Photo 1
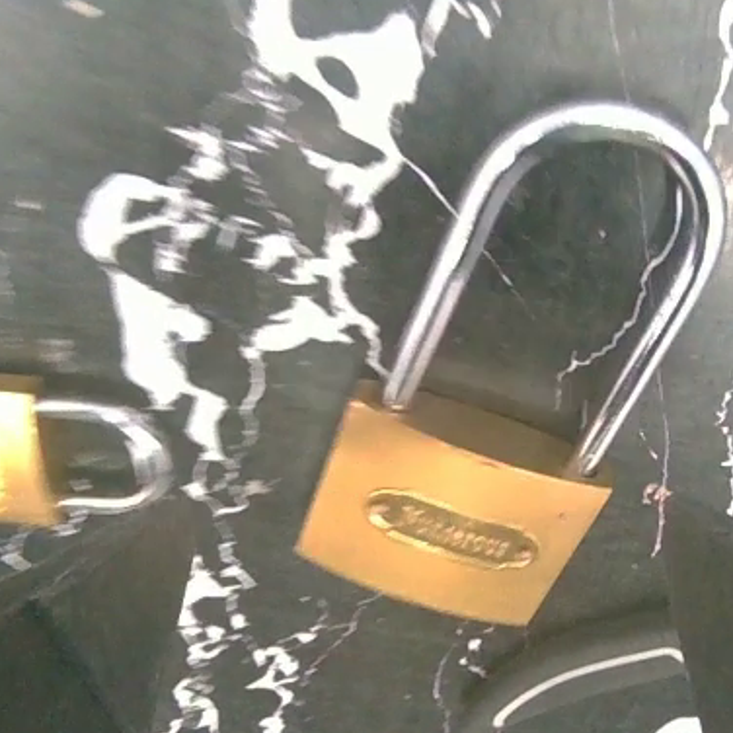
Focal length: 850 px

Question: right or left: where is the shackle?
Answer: right

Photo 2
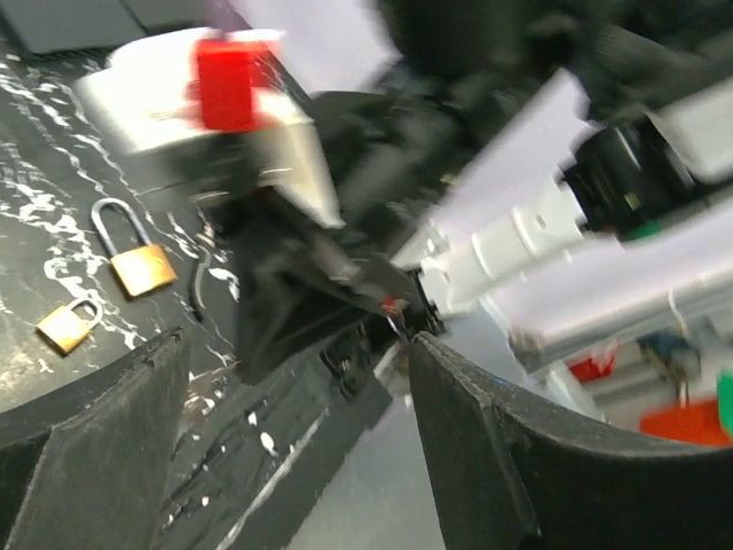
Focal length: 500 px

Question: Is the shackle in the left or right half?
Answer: left

